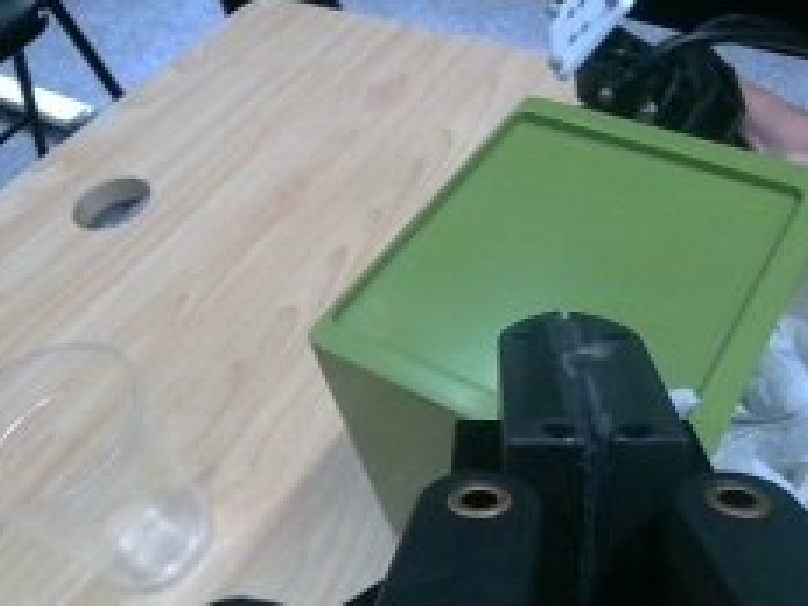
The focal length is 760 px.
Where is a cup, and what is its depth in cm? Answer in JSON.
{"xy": [54, 467], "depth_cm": 29.4}
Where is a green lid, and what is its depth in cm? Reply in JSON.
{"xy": [634, 222], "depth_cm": 24.9}
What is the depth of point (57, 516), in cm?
24.5
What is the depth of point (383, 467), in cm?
27.2
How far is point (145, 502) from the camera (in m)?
0.275
